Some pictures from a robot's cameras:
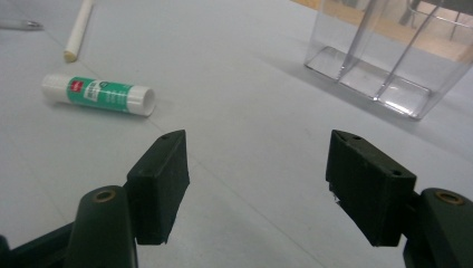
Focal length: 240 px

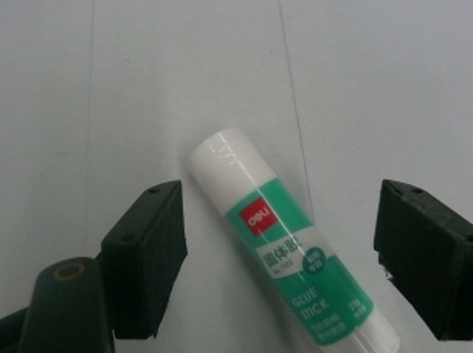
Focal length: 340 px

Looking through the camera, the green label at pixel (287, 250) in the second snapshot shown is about 11.4 cm away.
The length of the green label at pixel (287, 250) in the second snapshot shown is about 5.5 cm.
